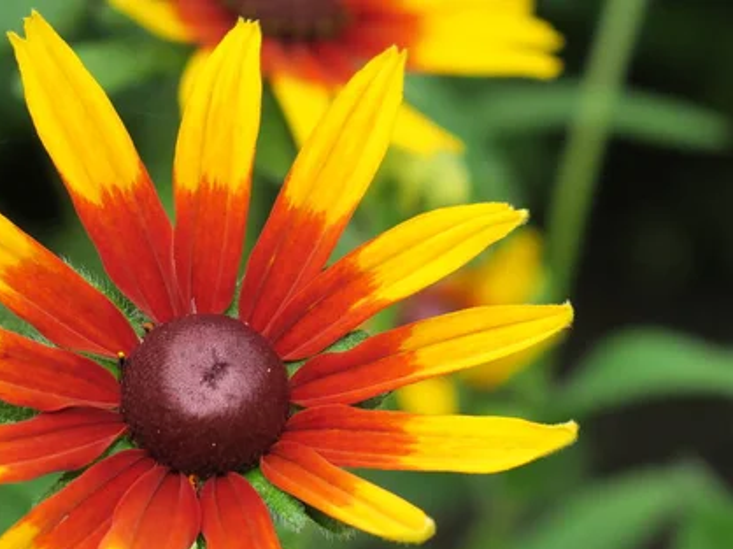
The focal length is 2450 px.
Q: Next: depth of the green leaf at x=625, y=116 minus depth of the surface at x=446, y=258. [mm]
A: 187
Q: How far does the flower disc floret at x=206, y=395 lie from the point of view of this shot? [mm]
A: 251
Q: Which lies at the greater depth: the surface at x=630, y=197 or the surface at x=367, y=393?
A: surface at x=630, y=197
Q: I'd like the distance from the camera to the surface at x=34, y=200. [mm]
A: 511
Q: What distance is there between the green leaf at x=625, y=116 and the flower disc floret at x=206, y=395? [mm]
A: 205
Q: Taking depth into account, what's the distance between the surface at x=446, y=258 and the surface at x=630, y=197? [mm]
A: 370
